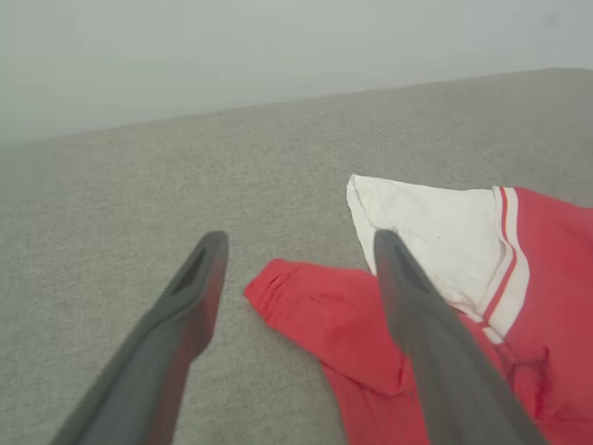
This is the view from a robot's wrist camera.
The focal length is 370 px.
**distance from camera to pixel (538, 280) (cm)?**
21.9 cm.

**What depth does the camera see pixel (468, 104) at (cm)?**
42.7 cm.

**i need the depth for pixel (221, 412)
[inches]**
7.7 in.

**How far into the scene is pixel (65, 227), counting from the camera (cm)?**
28.4 cm.

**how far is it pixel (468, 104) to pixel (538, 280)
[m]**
0.279 m.

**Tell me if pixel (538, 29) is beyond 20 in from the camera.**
Yes.

